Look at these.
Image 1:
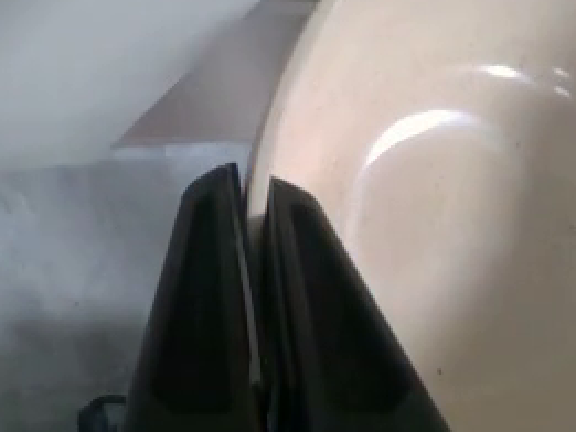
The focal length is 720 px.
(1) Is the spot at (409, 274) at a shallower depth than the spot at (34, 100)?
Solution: yep
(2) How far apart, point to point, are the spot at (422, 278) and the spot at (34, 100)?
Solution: 357 millimeters
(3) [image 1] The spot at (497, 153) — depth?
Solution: 170 millimeters
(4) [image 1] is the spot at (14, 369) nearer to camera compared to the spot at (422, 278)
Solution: nope
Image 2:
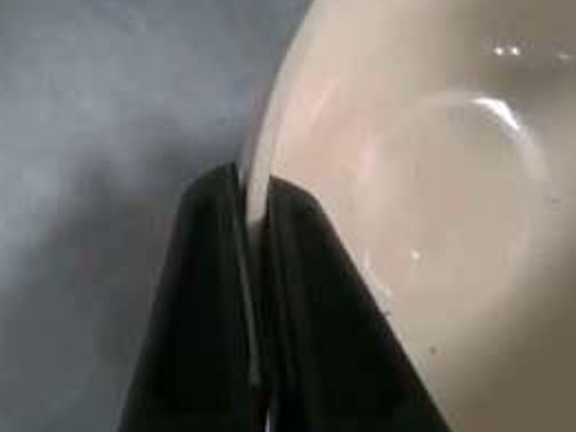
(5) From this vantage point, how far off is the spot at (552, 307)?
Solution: 180 millimeters
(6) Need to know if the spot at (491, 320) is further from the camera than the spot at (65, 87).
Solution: nope
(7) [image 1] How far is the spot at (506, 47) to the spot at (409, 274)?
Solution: 53 millimeters
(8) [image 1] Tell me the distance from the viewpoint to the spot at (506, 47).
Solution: 160 millimeters
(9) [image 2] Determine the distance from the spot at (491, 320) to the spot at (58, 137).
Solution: 526 millimeters
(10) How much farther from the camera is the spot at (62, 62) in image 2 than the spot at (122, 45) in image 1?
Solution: 227 millimeters
